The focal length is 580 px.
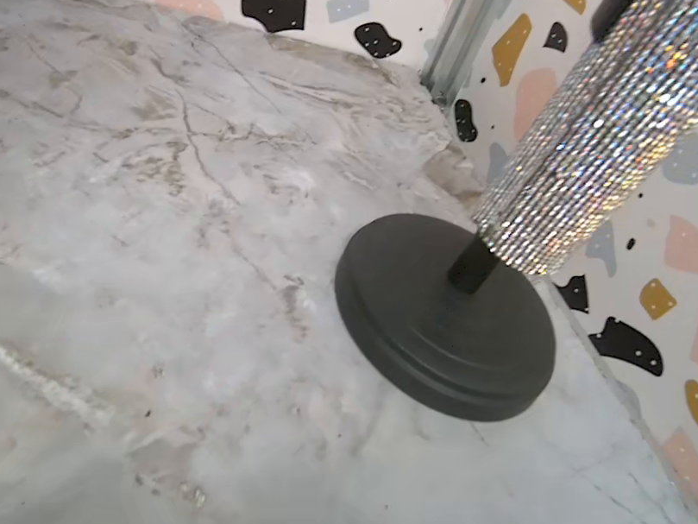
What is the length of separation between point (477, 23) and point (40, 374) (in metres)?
0.45

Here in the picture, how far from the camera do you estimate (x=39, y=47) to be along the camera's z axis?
12.63 inches

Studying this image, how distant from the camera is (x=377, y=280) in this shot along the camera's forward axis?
0.869 feet

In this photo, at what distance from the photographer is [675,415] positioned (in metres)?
0.35

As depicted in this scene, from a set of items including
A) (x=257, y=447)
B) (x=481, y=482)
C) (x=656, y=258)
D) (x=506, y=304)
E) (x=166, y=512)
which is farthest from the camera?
(x=656, y=258)

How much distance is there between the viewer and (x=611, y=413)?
0.29 metres

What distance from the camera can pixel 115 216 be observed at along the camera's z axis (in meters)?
0.26

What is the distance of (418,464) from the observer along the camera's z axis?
0.23 metres

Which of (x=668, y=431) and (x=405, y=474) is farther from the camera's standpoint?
(x=668, y=431)

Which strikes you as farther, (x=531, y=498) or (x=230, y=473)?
(x=531, y=498)

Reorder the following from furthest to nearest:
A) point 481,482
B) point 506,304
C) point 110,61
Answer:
point 110,61 → point 506,304 → point 481,482

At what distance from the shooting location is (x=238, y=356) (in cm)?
22.8

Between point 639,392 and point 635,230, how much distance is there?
0.10 m

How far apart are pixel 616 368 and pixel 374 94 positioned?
0.804ft

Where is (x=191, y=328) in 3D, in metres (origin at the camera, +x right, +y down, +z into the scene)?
(-0.062, 0.024, 0.228)

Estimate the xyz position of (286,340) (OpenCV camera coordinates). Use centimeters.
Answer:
(-2.6, 3.0, 24.3)

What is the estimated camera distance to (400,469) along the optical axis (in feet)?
0.72

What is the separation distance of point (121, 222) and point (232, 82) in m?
0.15

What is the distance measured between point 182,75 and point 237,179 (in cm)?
9.7

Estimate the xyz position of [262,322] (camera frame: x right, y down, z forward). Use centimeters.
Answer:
(-3.7, 2.3, 24.5)

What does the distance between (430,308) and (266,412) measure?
8.7 centimetres

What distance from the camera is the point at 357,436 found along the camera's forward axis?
224 millimetres

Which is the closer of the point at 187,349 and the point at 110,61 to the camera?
the point at 187,349
